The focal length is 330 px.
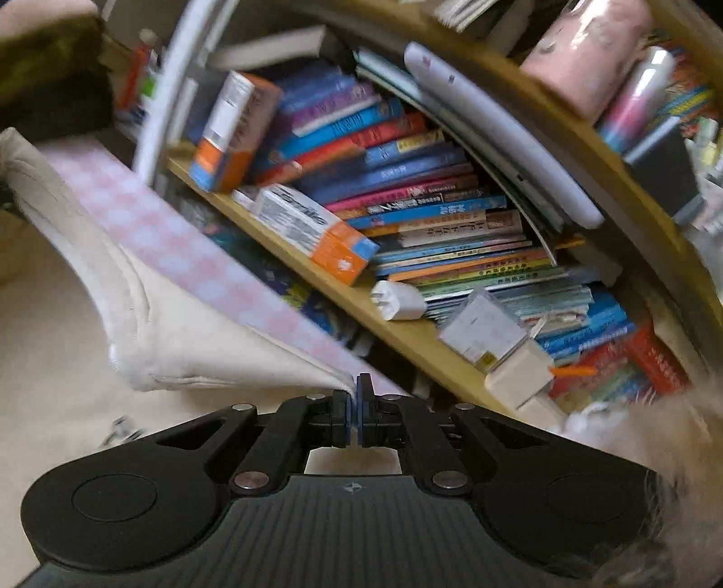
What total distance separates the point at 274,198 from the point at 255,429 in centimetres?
30.8

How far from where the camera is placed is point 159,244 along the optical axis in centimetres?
31.3

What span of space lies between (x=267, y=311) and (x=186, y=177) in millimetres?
197

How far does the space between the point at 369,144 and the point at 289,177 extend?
0.103 metres

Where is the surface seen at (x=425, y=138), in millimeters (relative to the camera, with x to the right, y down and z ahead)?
(76, -167, 312)

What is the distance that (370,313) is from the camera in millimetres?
355

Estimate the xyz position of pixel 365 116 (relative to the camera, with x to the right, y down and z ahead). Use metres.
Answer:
(0.015, -0.196, 0.323)

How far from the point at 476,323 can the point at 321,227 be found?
0.642 feet

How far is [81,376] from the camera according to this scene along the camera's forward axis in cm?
18.5

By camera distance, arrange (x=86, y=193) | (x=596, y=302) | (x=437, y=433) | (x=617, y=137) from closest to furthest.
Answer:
(x=437, y=433) < (x=617, y=137) < (x=86, y=193) < (x=596, y=302)

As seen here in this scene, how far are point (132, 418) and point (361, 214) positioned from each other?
11.76 inches

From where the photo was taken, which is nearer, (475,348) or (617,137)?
(617,137)

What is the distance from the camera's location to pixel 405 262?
376 millimetres

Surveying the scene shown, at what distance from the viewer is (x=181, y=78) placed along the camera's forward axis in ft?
0.964

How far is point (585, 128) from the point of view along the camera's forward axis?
0.187 metres

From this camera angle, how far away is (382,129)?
1.059 ft

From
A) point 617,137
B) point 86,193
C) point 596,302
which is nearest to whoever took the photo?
point 617,137

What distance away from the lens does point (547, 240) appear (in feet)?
0.888

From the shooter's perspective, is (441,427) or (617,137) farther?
(617,137)

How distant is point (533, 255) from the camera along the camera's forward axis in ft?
1.068

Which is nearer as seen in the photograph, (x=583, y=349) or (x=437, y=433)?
(x=437, y=433)

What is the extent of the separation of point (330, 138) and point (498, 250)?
0.218 meters

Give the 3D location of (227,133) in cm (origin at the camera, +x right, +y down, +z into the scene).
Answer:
(-12.8, -17.5, 30.6)
